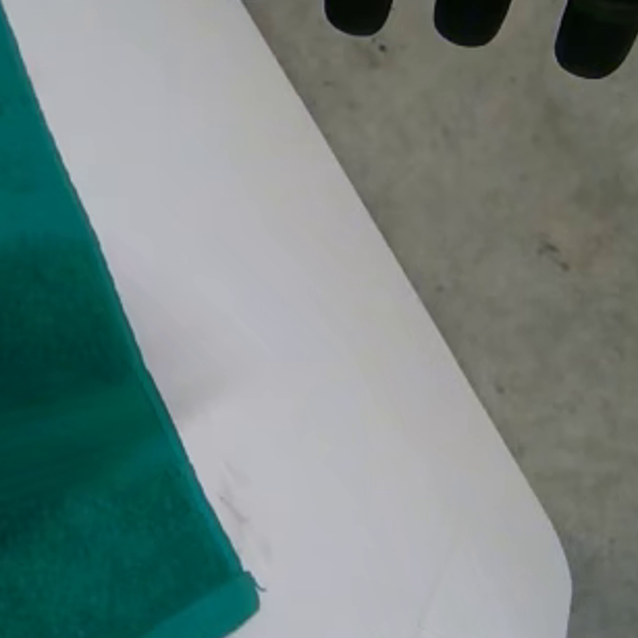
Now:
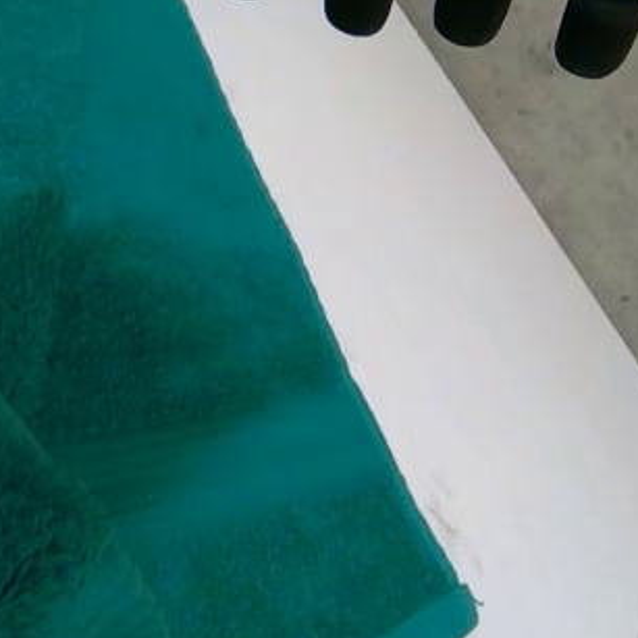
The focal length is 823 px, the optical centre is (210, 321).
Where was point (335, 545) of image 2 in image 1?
[110, 539]
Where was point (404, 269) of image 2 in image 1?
[213, 257]
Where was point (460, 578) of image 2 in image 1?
[244, 566]
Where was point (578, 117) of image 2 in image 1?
[400, 112]
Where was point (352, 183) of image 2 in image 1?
[165, 170]
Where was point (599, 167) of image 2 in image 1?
[418, 161]
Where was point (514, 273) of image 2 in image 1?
[331, 262]
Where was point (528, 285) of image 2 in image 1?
[345, 274]
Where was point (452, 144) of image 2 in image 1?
[278, 133]
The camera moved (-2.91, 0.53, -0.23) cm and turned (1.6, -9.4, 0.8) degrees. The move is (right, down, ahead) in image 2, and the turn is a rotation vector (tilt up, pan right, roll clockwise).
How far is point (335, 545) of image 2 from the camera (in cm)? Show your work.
Match in image 1: (110, 539)
Lens distortion: small
With the camera's turn undone = (110, 539) rotated by (-1.6, 9.4, -0.8) degrees = (249, 563)
Parallax in x = 249 - 335 = -86 px
Pixels from centre = 249 - 210 = 39 px
Depth = (focal length * move right - pixels from centre * move ahead) / parallax = (823 * (-2.91) - 39 * (-0.23)) / (-86) = (-2394.93 - (-8.97)) / (-86) = -2385.96 / (-86) = 27.7 cm
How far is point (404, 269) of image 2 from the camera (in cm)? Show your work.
Match in image 1: (213, 257)
Lens distortion: small
With the camera's turn undone = (213, 257) rotated by (-1.6, 9.4, -0.8) degrees = (348, 278)
Parallax in x = 348 - 404 = -56 px
Pixels from centre = 348 - 210 = 138 px
Depth = (focal length * move right - pixels from centre * move ahead) / parallax = (823 * (-2.91) - 138 * (-0.23)) / (-56) = (-2394.93 - (-31.74)) / (-56) = -2363.19 / (-56) = 42.2 cm
